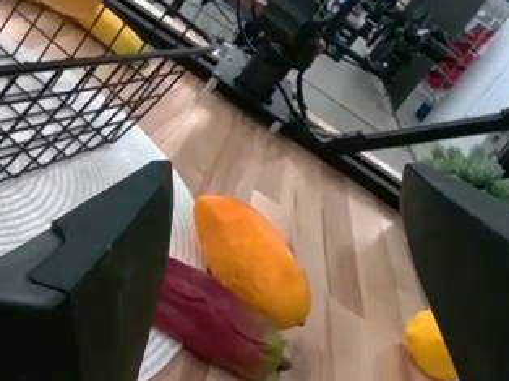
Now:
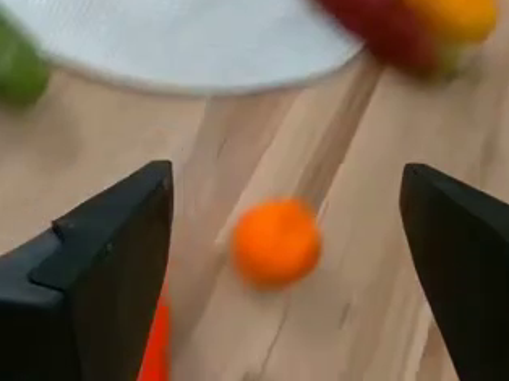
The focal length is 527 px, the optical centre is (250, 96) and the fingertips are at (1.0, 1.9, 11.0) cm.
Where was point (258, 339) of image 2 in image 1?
out of view
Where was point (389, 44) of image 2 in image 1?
[213, 336]
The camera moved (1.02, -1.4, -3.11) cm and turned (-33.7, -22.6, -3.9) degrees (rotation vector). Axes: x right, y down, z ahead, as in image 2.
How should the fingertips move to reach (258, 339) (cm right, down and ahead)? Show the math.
Same point in image 1: out of view, so can't triangulate
Depth ≈ 25.6 cm
Right of the camera = (x - centre x) * depth / focal length = (258 - 250) * 25.6 / 527 = 0.4 cm
Down from the camera = (y - centre y) * depth / focal length = (339 - 96) * 25.6 / 527 = 11.8 cm
Offset = (right, down, depth) - fingertips = (0.4, 11.8, 25.6) - (1.0, 1.9, 11.0) = (-0.6, 9.9, 14.6) cm
If I closed now, would that point be between the fingertips? no
